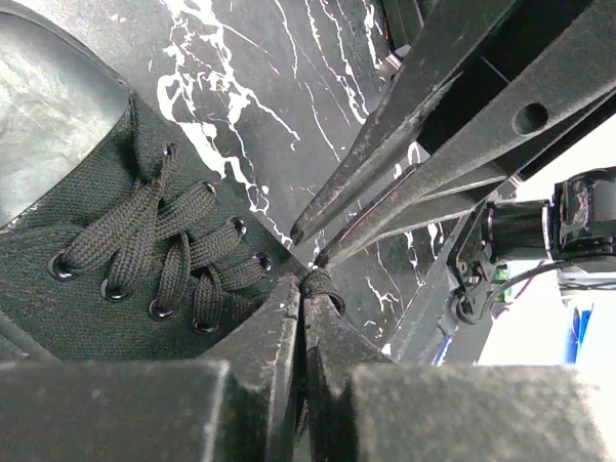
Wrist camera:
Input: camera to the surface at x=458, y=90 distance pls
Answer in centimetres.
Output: Around 14.6 centimeters.
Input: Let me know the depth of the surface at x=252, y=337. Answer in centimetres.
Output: Around 9.3 centimeters.
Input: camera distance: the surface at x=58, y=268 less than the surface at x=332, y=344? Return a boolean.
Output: False
